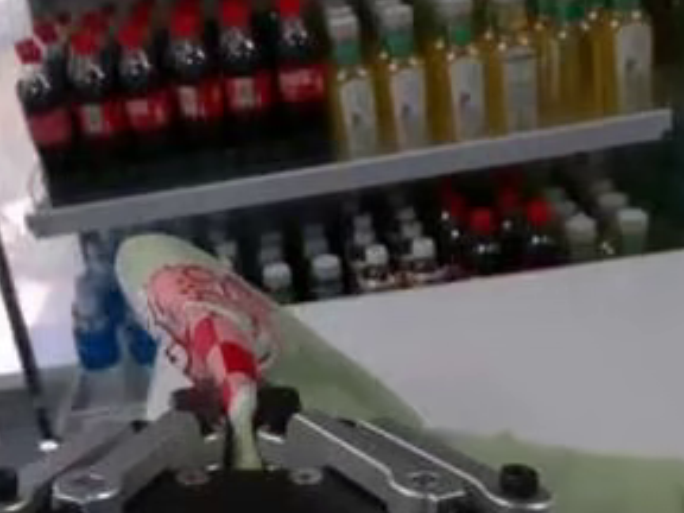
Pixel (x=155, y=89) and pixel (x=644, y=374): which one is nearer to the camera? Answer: Pixel (x=644, y=374)
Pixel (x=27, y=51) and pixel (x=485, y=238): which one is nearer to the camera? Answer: Pixel (x=27, y=51)
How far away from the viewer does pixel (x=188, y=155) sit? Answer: 108.9 cm
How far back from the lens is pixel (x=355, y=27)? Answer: 104.6 cm
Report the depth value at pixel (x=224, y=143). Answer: 109.0 cm
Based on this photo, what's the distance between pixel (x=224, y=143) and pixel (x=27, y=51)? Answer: 30.5 cm
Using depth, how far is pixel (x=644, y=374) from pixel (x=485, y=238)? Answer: 69.8 cm
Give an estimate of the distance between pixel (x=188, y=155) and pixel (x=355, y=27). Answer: 28.8 cm
